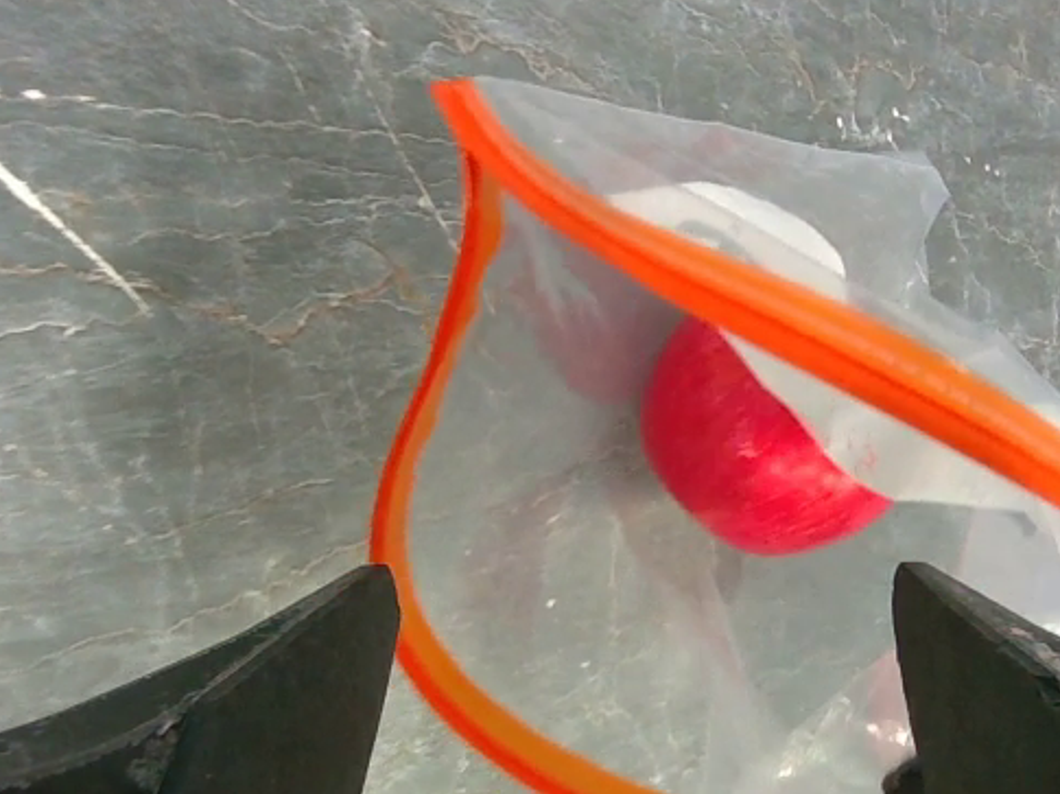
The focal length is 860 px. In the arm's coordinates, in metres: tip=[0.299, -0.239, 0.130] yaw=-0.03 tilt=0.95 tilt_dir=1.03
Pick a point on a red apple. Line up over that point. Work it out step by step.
Red apple: at (731, 451)
Going straight down, the gripper lands at: (417, 511)
Offset right in the image ≈ 0.071 m
Offset up in the image ≈ 0.017 m
Image right, in the arm's axes = (cos(yaw), sin(yaw)) = (cos(-0.03), sin(-0.03)) = (1.000, -0.030)
Image up, in the arm's axes = (-sin(yaw), cos(yaw)) = (0.030, 1.000)
Move = offset right × image right + offset up × image up = 0.071 × (1.000, -0.030) + 0.017 × (0.030, 1.000) = (0.072, 0.015) m
New position = tip + move = (0.299, -0.239) + (0.072, 0.015) = (0.371, -0.224) m
Length of the move = √(0.072² + 0.015²) = 0.074 m
Lined up before the move (within 0.02 m)? 0.074 ≥ 0.02, so no
